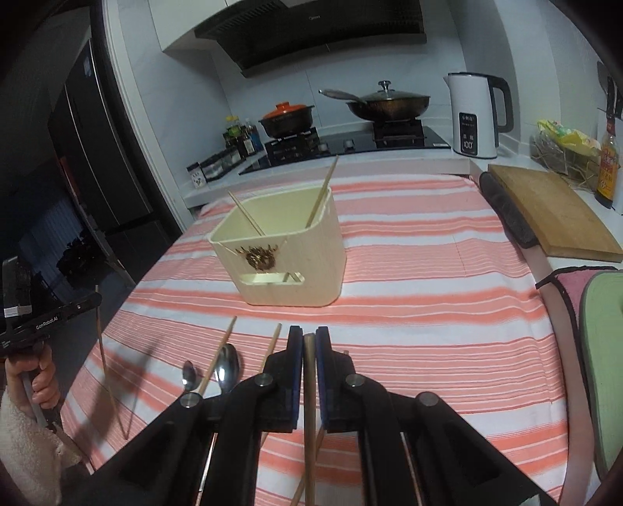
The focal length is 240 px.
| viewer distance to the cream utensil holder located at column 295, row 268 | 29 cm |
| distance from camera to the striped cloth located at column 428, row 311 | 27 cm |
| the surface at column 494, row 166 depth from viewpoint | 37 cm |
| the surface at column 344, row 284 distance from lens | 35 cm |
